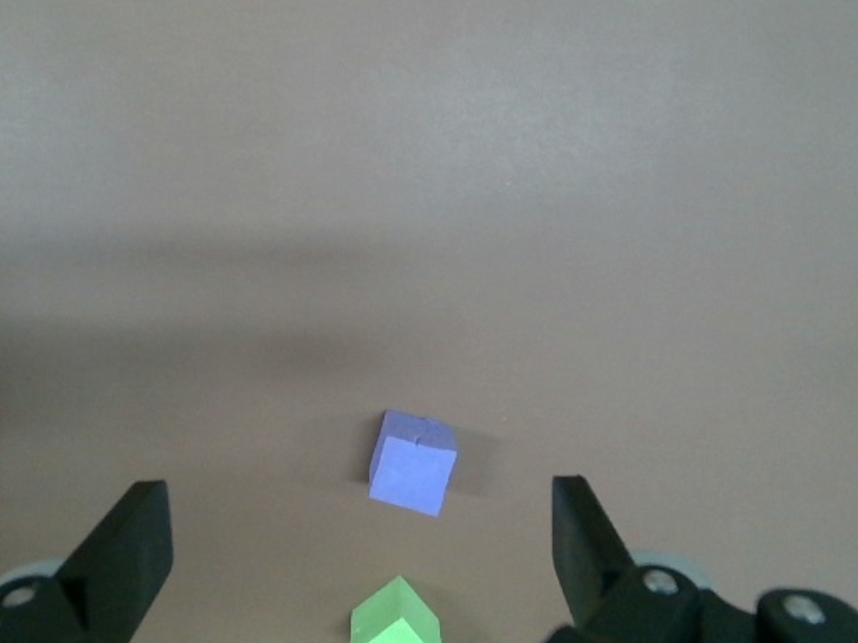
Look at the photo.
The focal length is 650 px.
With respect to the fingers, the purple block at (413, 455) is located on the right.
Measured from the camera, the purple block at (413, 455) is 542 mm away.
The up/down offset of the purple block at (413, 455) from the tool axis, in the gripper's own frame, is 155 mm down.
